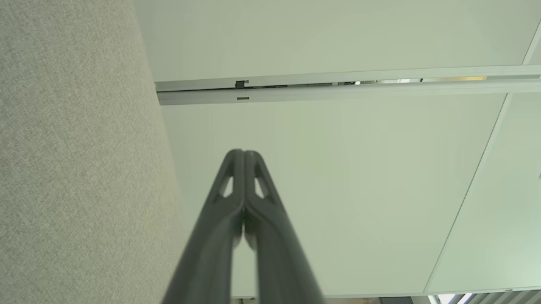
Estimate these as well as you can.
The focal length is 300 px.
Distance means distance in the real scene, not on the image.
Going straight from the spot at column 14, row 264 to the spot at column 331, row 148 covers 86.0 cm.
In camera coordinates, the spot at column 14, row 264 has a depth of 16.4 cm.
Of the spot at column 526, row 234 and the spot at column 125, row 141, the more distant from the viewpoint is the spot at column 526, row 234.
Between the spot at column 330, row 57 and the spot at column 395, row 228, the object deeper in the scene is the spot at column 395, row 228.
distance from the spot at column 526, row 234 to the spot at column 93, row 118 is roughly 149.5 cm
